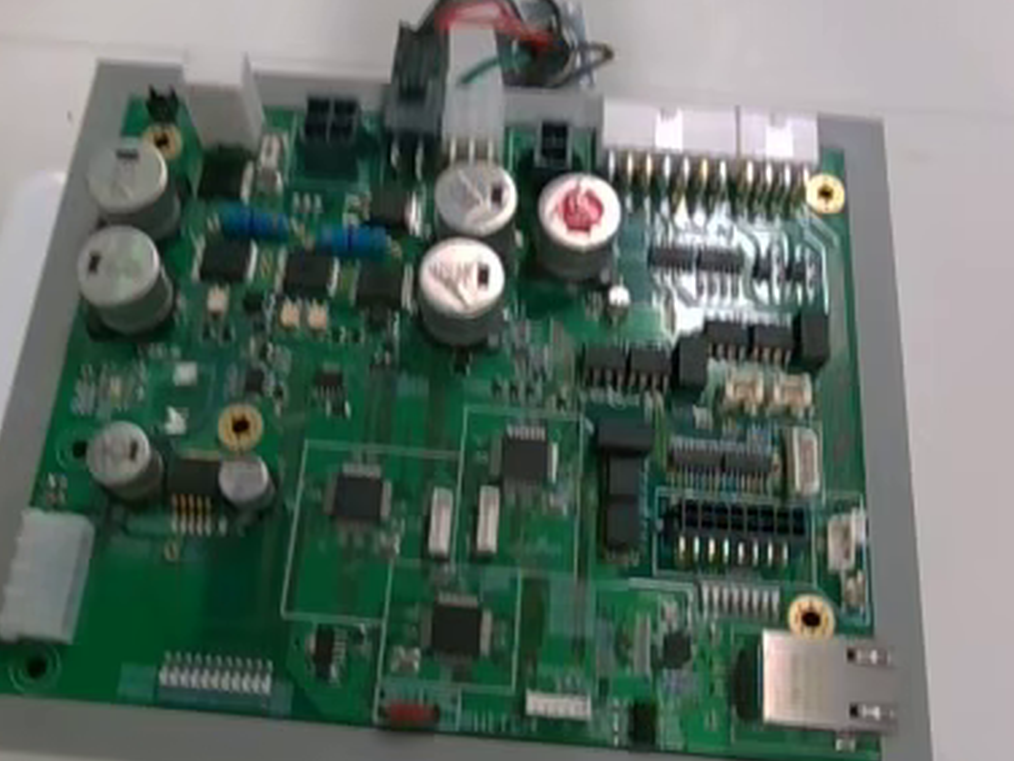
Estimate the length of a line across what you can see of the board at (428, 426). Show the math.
True size ≈ 17.0 cm
Edges: (57, 399), (861, 458)
Apparent size = sqrt((861 - 57)^2 + (458 - 399)^2) = 806 px
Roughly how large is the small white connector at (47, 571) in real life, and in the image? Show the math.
True size ≈ 2.4 cm
Edges: (33, 638), (60, 514)
Apparent size = sqrt((60 - 33)^2 + (638 - 514)^2) = 127 px
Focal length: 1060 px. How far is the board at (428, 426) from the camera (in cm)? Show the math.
Distance = focal length * true size / apparent size = 1060 * 17.0 / 806 = 22.4 cm
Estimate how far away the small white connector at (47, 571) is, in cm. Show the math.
Distance = focal length * true size / apparent size = 1060 * 2.4 / 127 = 20.0 cm
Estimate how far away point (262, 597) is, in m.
0.21
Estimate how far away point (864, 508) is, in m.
0.21
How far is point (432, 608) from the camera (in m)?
0.21
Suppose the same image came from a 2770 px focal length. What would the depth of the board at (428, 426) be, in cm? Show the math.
Distance = focal length * true size / apparent size = 2770 * 17.0 / 806 = 58.4 cm
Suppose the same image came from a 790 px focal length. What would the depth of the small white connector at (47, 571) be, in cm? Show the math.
Distance = focal length * true size / apparent size = 790 * 2.4 / 127 = 14.9 cm
